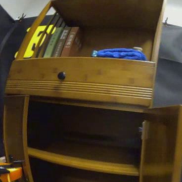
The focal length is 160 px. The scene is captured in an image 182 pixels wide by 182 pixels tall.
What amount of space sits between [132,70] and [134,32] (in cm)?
57.9

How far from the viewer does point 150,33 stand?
88.2cm

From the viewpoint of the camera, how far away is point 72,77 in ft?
1.652

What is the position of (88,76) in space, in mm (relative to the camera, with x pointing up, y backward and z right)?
(47, -485, -8)

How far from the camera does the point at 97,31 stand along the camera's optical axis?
970 millimetres

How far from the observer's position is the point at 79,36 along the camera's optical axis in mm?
913

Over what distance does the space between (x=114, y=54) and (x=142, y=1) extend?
0.351 m

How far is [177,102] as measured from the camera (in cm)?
90.1

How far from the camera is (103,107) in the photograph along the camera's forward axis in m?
0.472

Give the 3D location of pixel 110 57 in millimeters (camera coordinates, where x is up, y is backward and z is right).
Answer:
(143, -595, 66)

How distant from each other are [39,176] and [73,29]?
866 mm

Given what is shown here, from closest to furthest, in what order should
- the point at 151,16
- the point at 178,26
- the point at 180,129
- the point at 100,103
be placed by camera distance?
1. the point at 180,129
2. the point at 100,103
3. the point at 151,16
4. the point at 178,26

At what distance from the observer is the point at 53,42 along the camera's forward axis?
831 mm

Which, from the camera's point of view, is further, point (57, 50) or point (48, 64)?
point (57, 50)

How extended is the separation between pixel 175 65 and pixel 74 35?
0.698 metres

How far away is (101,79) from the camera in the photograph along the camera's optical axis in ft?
1.545

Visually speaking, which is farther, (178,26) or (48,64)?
(178,26)

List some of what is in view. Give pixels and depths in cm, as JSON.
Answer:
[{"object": "cabinet", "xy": [82, 76], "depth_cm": 49.2}]
